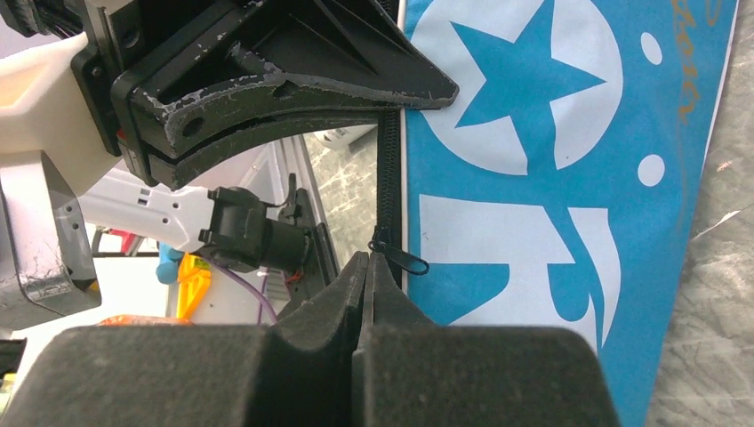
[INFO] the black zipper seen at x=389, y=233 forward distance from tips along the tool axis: 8 millimeters.
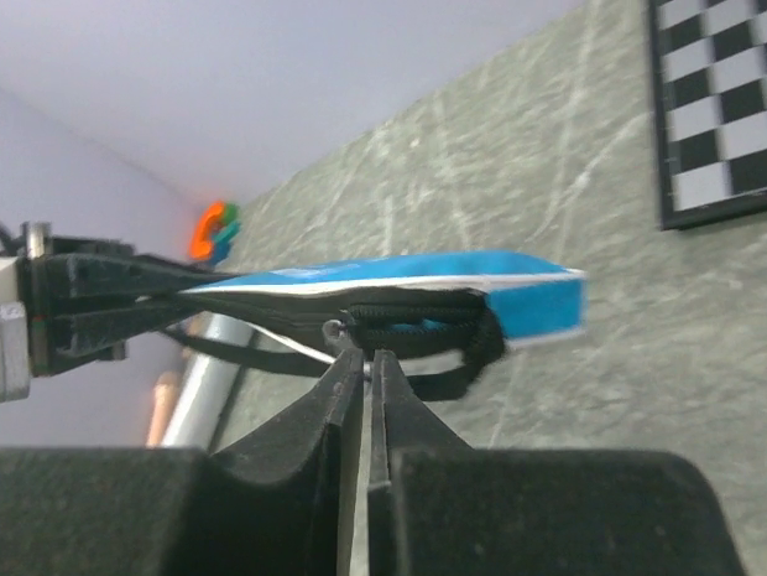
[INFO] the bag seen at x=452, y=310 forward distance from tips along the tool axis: 51 millimeters.
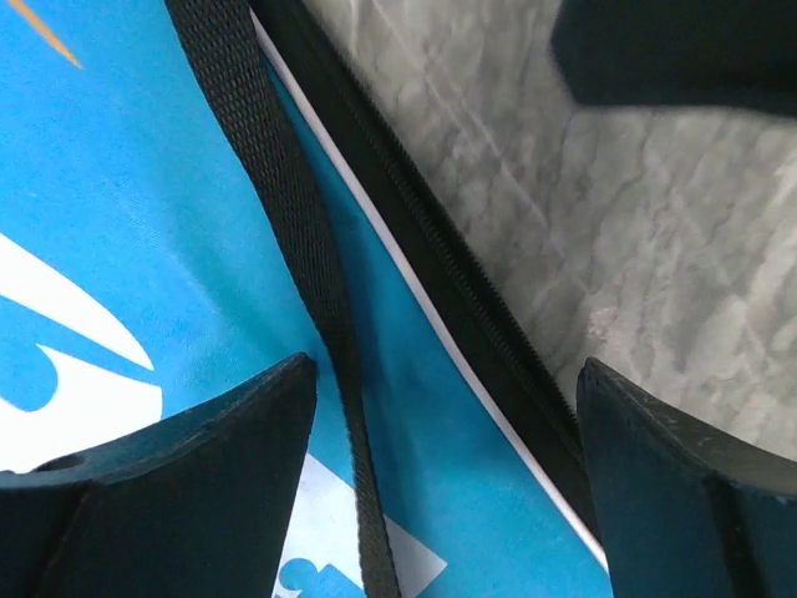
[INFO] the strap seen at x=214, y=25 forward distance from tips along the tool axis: 49 millimeters.
